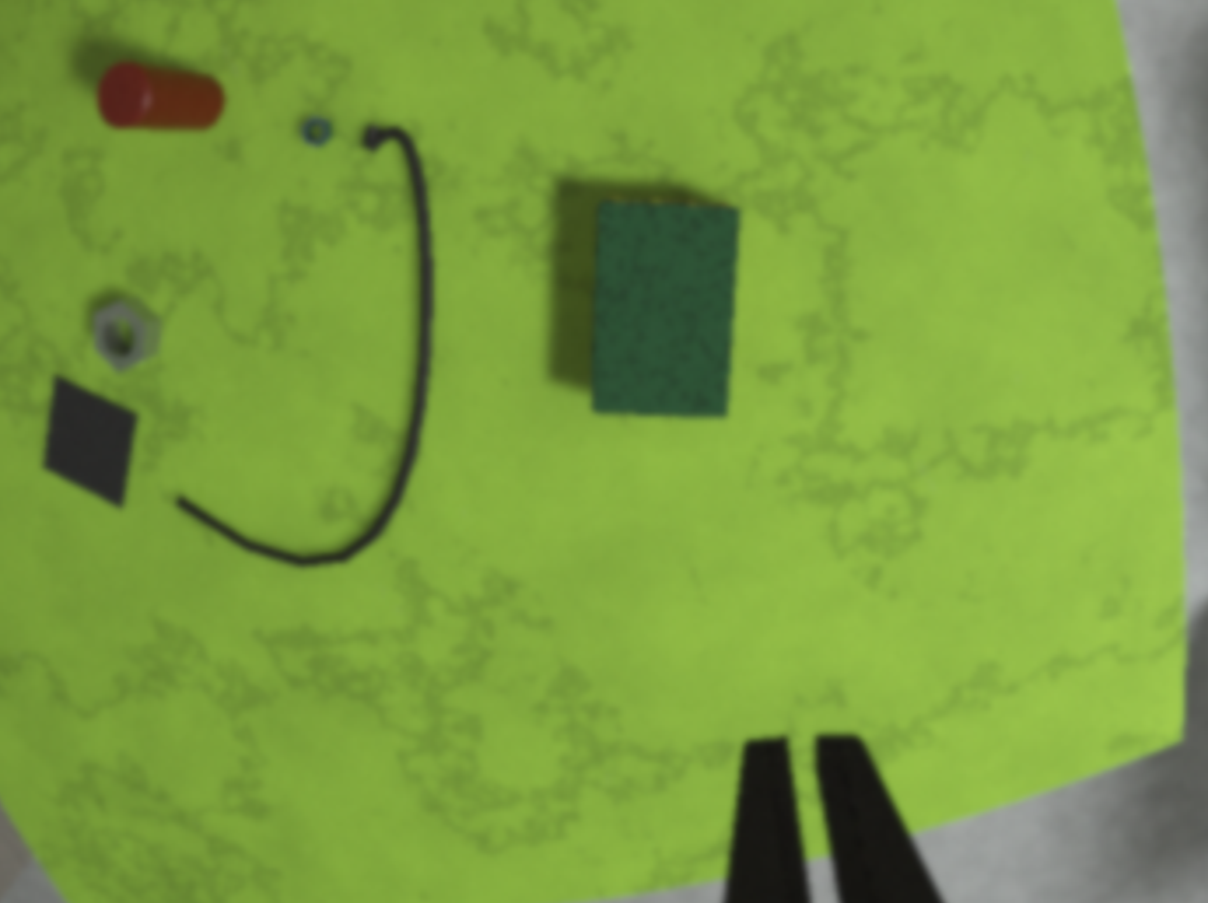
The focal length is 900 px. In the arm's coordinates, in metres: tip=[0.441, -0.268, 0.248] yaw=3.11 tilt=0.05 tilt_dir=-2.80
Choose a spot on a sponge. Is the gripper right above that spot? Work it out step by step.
Sponge: at (663, 309)
Spot straight below the gripper: (692, 311)
Gap right in the image ≈ -0.012 m
Gap up in the image ≈ 0.002 m
Image right, in the arm's axes = (cos(yaw), sin(yaw)) = (cos(3.11), sin(3.11)) = (-1.000, 0.032)
Image up, in the arm's axes = (-sin(yaw), cos(yaw)) = (-0.032, -1.000)
Move = gap right × image right + gap up × image up = -0.012 × (-1.000, 0.032) + 0.002 × (-0.032, -1.000) = (0.012, -0.002) m
Target = tip + move = (0.441, -0.268) + (0.012, -0.002) = (0.453, -0.270) m
Distance to move = √(0.012² + (-0.002)²) = 0.012 m
Lined up (within 0.02 m)? 0.012 < 0.02, so yes
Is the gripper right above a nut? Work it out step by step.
Nut: at (113, 334)
Spot straight below the gripper: (692, 311)
Gap right in the image ≈ -0.297 m
Gap up in the image ≈ -0.005 m
Image right, in the arm's axes = (cos(yaw), sin(yaw)) = (cos(3.11), sin(3.11)) = (-1.000, 0.032)
Image up, in the arm's axes = (-sin(yaw), cos(yaw)) = (-0.032, -1.000)
Move = gap right × image right + gap up × image up = -0.297 × (-1.000, 0.032) + (-0.005) × (-0.032, -1.000) = (0.297, -0.005) m
Target = tip + move = (0.441, -0.268) + (0.297, -0.005) = (0.738, -0.273) m
Distance to move = √(0.297² + (-0.005)²) = 0.297 m
Lined up (within 0.02 m)? 0.297 ≥ 0.02, so no
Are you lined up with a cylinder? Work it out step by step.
Cylinder: at (159, 99)
Spot straight below the gripper: (692, 311)
Gap right in the image ≈ -0.222 m
Gap up in the image ≈ 0.104 m
Image right, in the arm's axes = (cos(yaw), sin(yaw)) = (cos(3.11), sin(3.11)) = (-1.000, 0.032)
Image up, in the arm's axes = (-sin(yaw), cos(yaw)) = (-0.032, -1.000)
Move = gap right × image right + gap up × image up = -0.222 × (-1.000, 0.032) + 0.104 × (-0.032, -1.000) = (0.219, -0.111) m
Target = tip + move = (0.441, -0.268) + (0.219, -0.111) = (0.660, -0.379) m
Distance to move = √(0.219² + (-0.111)²) = 0.246 m
Lined up (within 0.02 m)? 0.246 ≥ 0.02, so no
